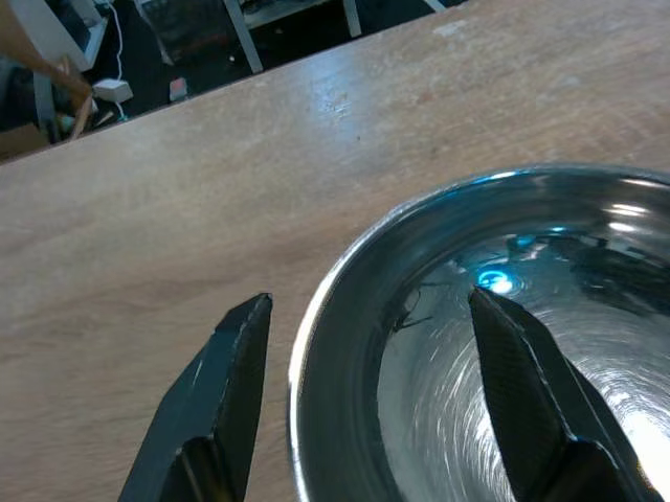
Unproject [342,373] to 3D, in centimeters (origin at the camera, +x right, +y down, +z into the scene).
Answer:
(0.2, 4.7, 16.0)

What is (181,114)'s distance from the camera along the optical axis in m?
0.411

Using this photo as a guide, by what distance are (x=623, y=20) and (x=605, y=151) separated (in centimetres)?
14.3

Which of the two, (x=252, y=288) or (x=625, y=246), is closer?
(x=625, y=246)

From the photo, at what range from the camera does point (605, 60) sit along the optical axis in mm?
292

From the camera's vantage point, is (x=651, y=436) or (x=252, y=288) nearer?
(x=651, y=436)

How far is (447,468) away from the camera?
14.7cm

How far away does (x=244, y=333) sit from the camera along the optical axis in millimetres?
86

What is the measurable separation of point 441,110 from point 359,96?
0.073 meters

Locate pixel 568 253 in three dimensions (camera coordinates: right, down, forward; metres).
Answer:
(0.096, 0.002, 0.175)

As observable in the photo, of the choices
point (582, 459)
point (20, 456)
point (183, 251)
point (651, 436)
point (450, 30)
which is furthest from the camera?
point (450, 30)

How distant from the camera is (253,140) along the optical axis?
0.350 m

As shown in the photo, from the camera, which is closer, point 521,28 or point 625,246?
point 625,246

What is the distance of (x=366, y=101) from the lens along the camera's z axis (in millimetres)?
340

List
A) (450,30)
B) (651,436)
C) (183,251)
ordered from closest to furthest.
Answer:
(651,436), (183,251), (450,30)

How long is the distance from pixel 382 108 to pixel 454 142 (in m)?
0.073

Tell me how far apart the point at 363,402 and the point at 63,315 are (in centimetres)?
22.8

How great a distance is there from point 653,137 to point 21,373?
0.399 metres

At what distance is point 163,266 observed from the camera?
0.286 metres

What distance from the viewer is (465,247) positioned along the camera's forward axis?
18.4 cm

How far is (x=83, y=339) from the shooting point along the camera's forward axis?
263 mm

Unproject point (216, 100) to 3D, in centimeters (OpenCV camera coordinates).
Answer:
(-11.7, -14.3, 40.9)

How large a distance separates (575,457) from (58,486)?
9.24 inches
